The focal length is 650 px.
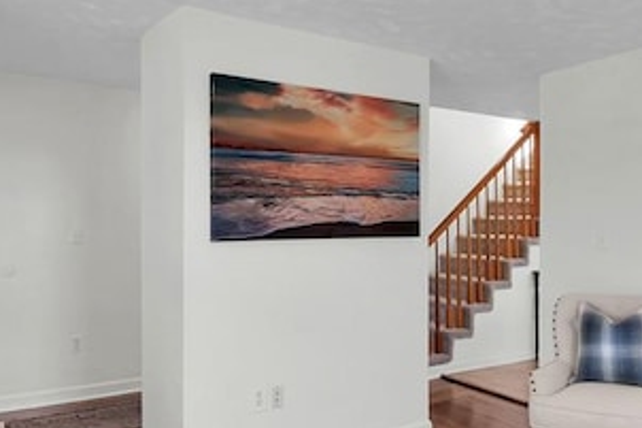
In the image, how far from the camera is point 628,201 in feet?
11.7

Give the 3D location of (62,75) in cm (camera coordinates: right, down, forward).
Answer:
(-175, -97, 465)

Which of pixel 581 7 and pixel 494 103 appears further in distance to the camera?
pixel 494 103

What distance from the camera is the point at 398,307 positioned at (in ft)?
12.3

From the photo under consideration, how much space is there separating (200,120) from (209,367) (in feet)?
3.79

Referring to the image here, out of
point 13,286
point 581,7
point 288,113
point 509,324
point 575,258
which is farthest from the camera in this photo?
point 509,324

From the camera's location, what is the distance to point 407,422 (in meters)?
3.78

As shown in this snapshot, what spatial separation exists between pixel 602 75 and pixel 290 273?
2.20 metres

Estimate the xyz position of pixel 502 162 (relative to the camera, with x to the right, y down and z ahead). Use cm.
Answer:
(174, -49, 596)

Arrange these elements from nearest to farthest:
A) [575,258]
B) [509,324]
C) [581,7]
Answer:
[581,7] < [575,258] < [509,324]

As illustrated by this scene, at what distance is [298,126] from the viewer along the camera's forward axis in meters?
3.33

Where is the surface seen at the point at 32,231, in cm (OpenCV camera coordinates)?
(-195, 10, 475)

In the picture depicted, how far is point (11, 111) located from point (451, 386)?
3.80 meters

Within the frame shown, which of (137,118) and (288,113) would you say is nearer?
(288,113)

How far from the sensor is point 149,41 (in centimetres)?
351

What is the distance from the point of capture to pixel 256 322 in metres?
3.28

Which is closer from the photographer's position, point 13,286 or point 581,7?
point 581,7

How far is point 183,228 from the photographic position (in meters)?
3.09

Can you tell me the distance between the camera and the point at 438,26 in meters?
3.16

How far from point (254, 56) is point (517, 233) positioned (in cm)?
340

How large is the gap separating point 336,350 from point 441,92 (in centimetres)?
212

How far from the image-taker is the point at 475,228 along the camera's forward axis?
612cm

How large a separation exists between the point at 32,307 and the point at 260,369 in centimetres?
223
